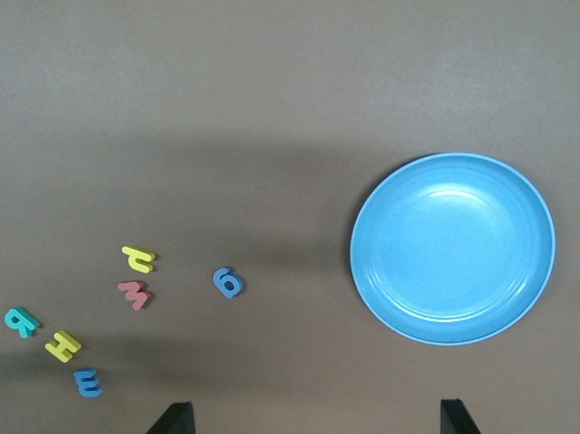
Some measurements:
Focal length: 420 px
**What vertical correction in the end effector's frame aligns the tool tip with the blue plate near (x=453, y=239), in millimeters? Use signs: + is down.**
-45

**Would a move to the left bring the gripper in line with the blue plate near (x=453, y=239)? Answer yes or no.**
no

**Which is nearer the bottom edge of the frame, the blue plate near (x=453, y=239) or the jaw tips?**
the jaw tips

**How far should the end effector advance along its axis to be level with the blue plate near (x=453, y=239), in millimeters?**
264

